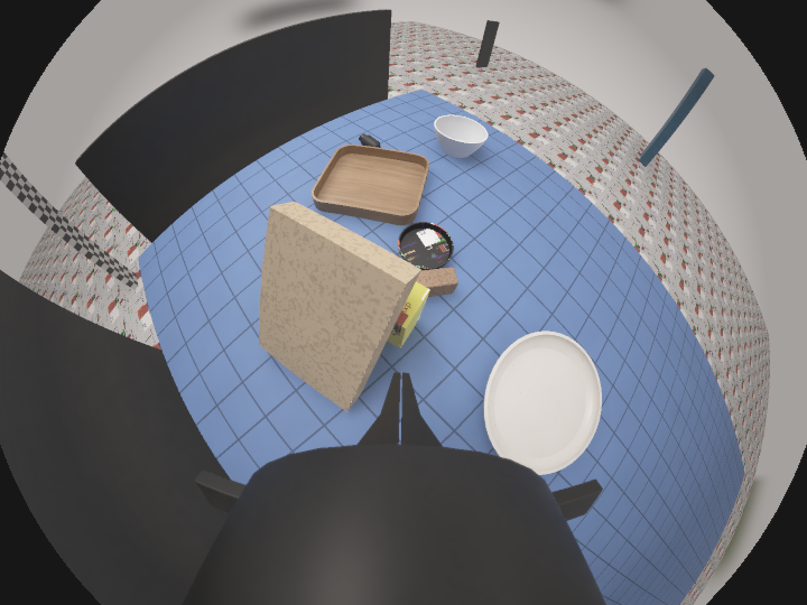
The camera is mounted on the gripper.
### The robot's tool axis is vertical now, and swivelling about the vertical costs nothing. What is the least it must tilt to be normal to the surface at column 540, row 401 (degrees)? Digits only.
0

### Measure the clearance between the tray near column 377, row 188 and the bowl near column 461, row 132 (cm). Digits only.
4.5

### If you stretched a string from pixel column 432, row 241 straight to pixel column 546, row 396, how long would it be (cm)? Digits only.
23.3

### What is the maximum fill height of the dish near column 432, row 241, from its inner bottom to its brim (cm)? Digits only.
0.9

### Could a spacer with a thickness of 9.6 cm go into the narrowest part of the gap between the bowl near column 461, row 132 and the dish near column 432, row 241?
Yes

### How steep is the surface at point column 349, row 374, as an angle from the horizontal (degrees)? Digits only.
53

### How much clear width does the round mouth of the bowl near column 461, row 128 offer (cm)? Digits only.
8.6

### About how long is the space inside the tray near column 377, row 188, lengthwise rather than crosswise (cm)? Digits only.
14.1

